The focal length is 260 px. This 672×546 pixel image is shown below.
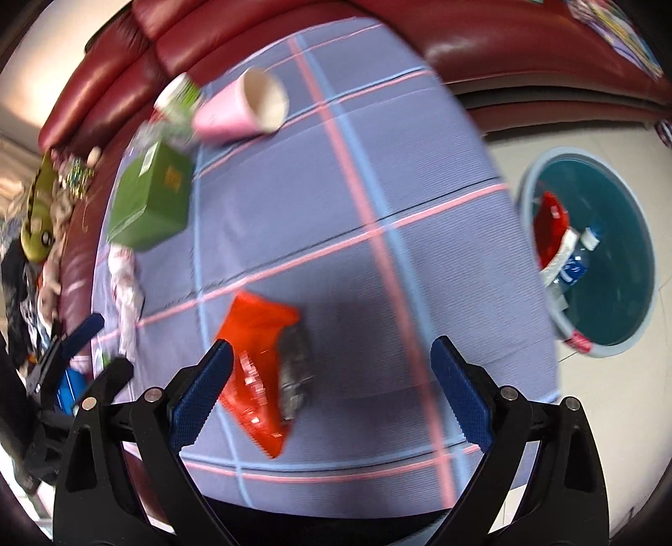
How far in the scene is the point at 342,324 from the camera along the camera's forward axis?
0.16 m

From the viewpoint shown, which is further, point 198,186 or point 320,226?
point 198,186

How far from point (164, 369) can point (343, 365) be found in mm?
191

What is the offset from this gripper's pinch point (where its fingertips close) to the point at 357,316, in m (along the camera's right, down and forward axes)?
(0.015, -0.007, 0.032)

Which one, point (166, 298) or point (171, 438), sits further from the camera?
point (166, 298)

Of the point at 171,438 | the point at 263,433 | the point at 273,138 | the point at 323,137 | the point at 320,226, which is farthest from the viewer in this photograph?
the point at 273,138

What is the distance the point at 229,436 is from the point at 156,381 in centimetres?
11.2

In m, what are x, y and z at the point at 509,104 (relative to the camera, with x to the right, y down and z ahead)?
(0.425, -0.399, 0.410)

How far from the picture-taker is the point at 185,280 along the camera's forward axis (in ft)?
0.73

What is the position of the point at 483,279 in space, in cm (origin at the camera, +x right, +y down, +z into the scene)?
(9.4, 0.5, 14.0)

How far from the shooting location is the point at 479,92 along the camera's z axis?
38.5 cm

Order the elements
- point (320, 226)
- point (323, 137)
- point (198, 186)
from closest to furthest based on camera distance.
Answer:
point (320, 226) < point (323, 137) < point (198, 186)

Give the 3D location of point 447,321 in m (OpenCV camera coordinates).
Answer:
(0.069, 0.030, 0.142)

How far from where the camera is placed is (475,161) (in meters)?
0.16

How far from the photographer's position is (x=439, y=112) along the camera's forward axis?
175mm

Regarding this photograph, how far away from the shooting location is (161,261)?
243 millimetres

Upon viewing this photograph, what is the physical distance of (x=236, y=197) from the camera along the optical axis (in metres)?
0.22

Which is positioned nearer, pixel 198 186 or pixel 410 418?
pixel 410 418

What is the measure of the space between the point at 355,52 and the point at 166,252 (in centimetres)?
32.6

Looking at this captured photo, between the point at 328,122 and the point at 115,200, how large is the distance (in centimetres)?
25.8

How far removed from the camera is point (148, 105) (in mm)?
628

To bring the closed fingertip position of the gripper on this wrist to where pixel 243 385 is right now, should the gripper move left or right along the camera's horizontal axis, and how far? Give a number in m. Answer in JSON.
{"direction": "left", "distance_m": 0.054}

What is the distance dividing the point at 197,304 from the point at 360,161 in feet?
0.61

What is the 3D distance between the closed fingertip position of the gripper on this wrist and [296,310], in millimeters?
53

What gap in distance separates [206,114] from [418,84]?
8.26 inches

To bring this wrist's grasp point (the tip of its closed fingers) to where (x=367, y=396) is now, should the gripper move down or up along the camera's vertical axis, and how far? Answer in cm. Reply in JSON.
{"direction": "down", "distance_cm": 4.2}

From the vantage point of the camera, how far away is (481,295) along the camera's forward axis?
0.454 feet
